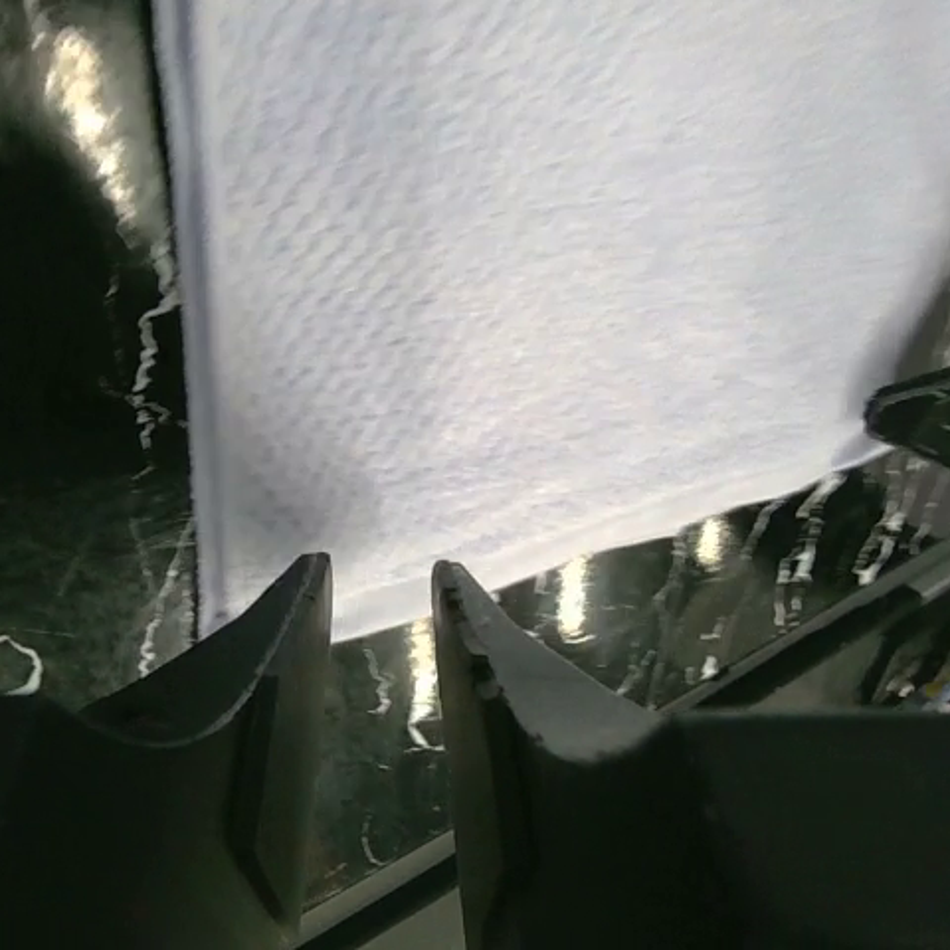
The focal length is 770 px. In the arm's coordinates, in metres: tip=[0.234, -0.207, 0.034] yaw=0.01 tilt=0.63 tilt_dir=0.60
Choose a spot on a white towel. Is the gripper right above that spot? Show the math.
White towel: pixel (557, 278)
Going straight down, the gripper lands at: (327, 526)
Error right in the image: about 0.058 m
Error up in the image: about 0.045 m
Image right, in the arm's axes = (cos(yaw), sin(yaw)) = (cos(0.01), sin(0.01)) = (1.000, 0.010)
Image up, in the arm's axes = (-sin(yaw), cos(yaw)) = (-0.010, 1.000)
Move = error right * image right + error up * image up = 0.058 * (1.000, 0.010) + 0.045 * (-0.010, 1.000) = (0.058, 0.046) m
Goal = tip + move = (0.234, -0.207) + (0.058, 0.046) = (0.292, -0.161) m
Distance to move = sqrt(0.058^2 + 0.046^2) = 0.074 m
Lined up (within 0.02 m)? 0.074 >= 0.02, so no
